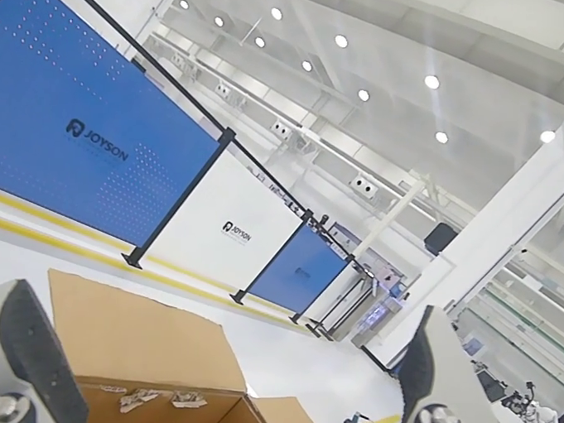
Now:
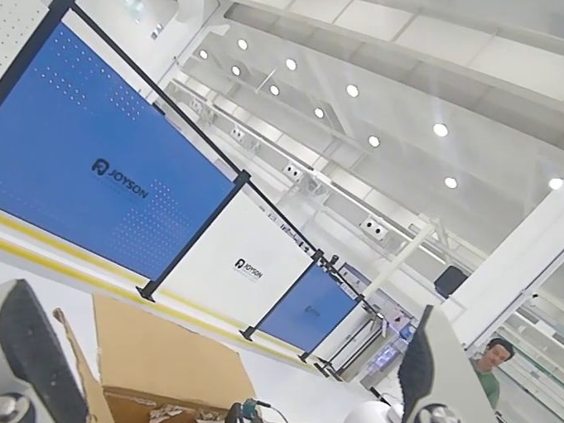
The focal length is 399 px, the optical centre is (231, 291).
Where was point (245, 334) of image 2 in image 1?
[236, 297]
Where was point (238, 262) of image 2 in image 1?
[226, 225]
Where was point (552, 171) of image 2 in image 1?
[544, 124]
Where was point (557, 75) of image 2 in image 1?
[551, 22]
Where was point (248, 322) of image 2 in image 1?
[238, 286]
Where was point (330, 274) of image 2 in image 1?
[320, 234]
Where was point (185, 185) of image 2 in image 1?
[169, 146]
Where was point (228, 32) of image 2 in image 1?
out of view
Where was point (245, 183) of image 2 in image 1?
[230, 142]
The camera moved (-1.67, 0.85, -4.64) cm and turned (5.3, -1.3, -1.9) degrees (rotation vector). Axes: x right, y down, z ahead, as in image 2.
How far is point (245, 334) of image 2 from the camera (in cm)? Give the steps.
In image 1: (236, 297)
Lens distortion: small
With the camera's turn undone = (236, 297) rotated by (-5.3, 1.3, 1.9) degrees = (244, 334)
Shift in x = 244 - 245 = -1 px, too small to triangulate
Estimated depth: about 394.5 cm
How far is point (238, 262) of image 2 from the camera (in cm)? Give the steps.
In image 1: (226, 225)
Lens distortion: small
With the camera's turn undone = (226, 225) rotated by (-5.3, 1.3, 1.9) degrees = (237, 262)
Shift in x = 237 - 238 = -1 px, too small to triangulate
Estimated depth: about 327.3 cm
